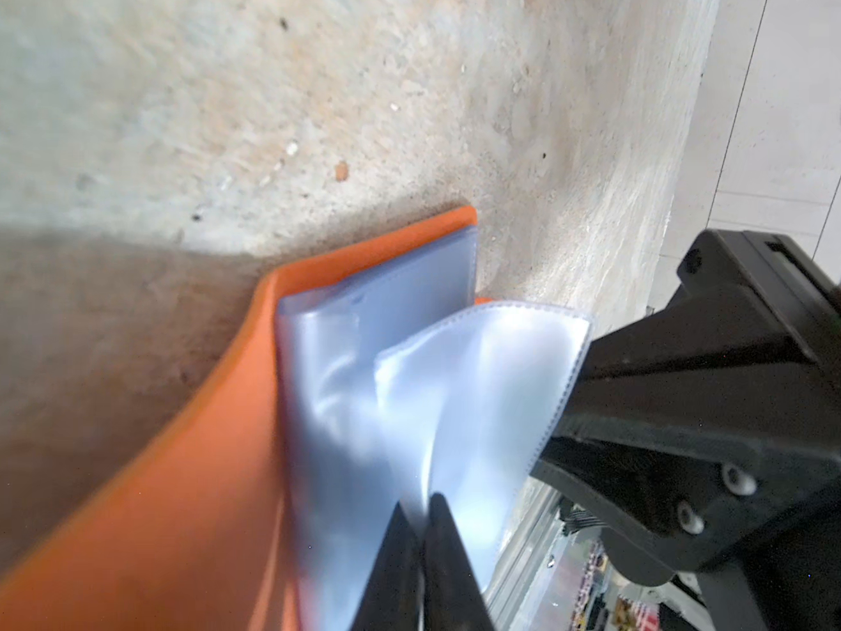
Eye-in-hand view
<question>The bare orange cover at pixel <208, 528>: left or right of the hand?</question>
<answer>Left.</answer>
